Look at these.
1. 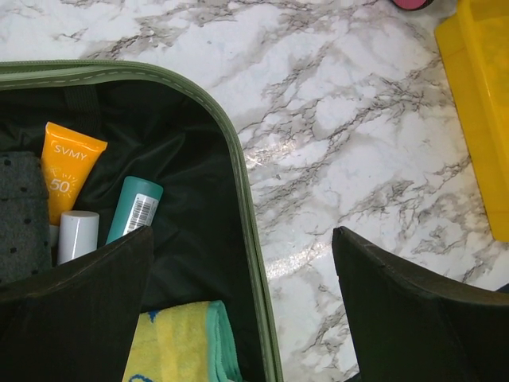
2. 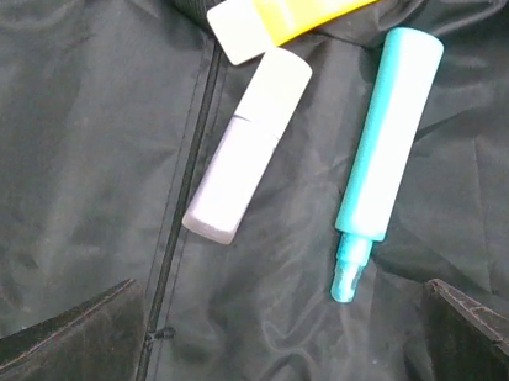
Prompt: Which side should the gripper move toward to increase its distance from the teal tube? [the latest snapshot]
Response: left

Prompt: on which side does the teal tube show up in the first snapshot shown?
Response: left

